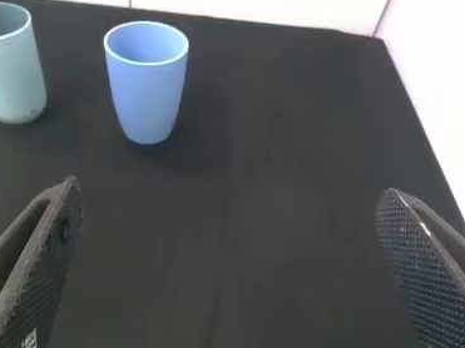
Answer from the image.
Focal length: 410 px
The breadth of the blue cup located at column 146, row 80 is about 7.0 centimetres.
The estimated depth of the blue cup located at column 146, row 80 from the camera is 36.3 centimetres.
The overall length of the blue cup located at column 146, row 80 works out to 12.0 centimetres.
